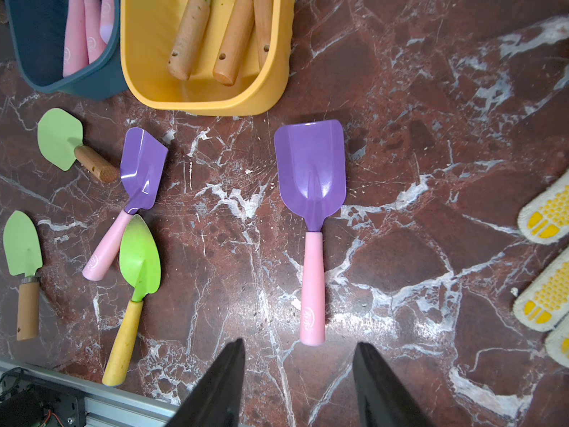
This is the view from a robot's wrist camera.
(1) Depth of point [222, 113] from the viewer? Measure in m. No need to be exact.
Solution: 0.25 m
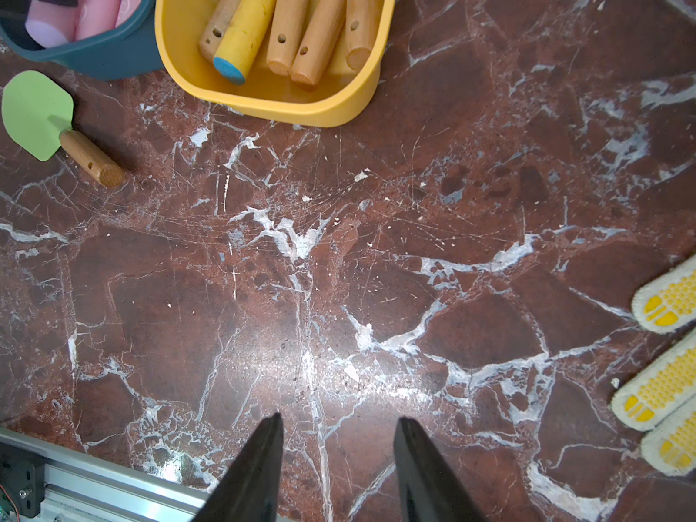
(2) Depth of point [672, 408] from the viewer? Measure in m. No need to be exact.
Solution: 0.22 m
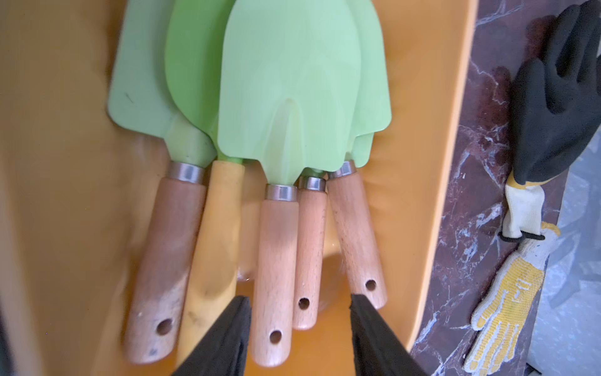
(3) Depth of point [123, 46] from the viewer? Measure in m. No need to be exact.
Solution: 0.09 m
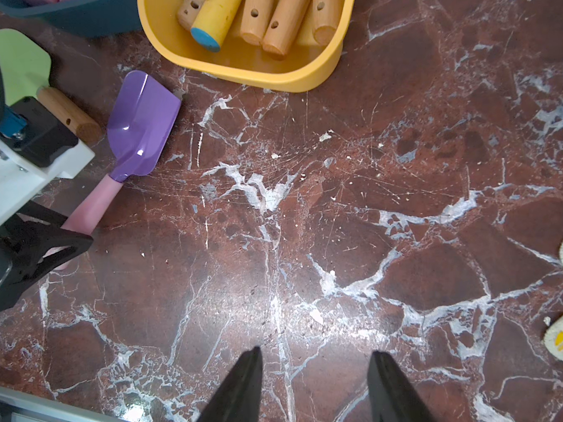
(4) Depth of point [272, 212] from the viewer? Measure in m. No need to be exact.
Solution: 0.28 m
